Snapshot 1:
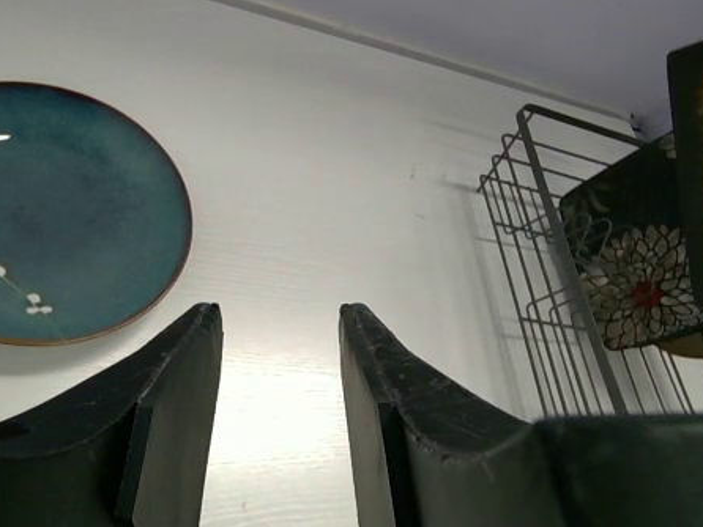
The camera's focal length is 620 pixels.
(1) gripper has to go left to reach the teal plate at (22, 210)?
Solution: Yes.
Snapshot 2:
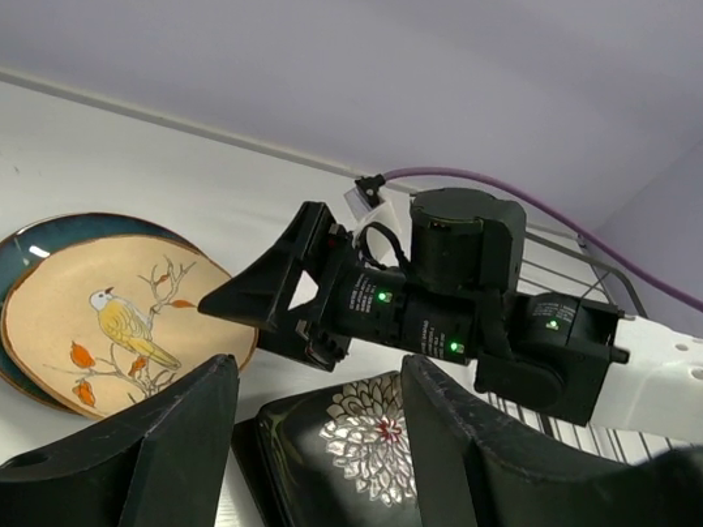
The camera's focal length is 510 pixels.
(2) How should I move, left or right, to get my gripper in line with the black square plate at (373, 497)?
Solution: right
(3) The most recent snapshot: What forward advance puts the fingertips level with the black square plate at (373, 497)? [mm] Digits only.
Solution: 67
